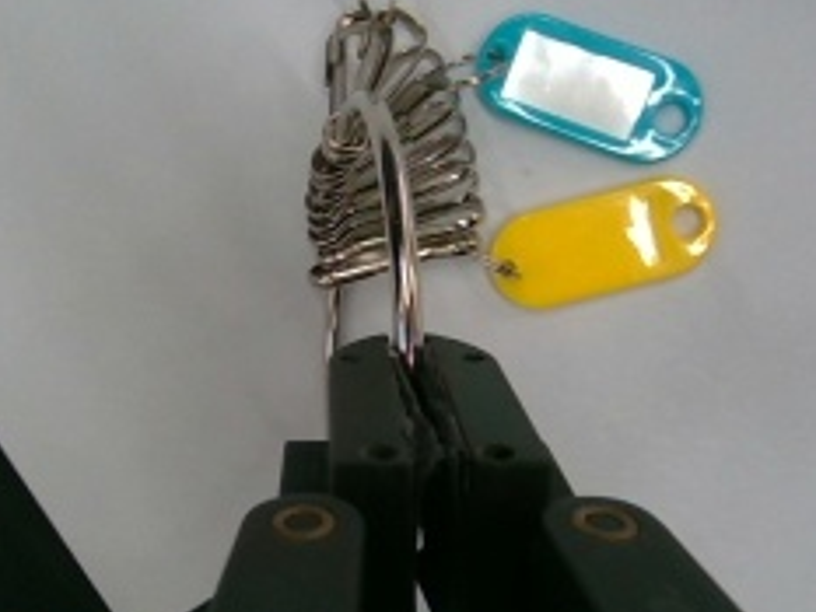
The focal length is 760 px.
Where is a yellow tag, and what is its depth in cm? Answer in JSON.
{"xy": [600, 243], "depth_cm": 16.5}
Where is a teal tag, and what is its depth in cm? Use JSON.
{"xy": [590, 85], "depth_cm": 16.0}
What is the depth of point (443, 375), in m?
0.11
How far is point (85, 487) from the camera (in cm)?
20.7
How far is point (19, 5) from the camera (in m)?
0.18
